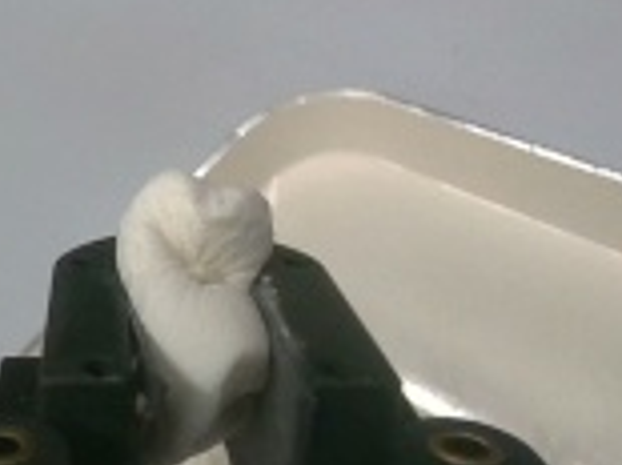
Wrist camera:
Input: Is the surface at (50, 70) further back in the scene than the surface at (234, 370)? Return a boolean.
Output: True
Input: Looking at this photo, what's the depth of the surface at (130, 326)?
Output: 9.0 centimeters
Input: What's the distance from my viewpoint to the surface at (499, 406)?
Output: 20.1 centimeters
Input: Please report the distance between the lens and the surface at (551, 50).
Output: 26.7 centimeters
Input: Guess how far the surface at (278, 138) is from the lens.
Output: 25.5 centimeters
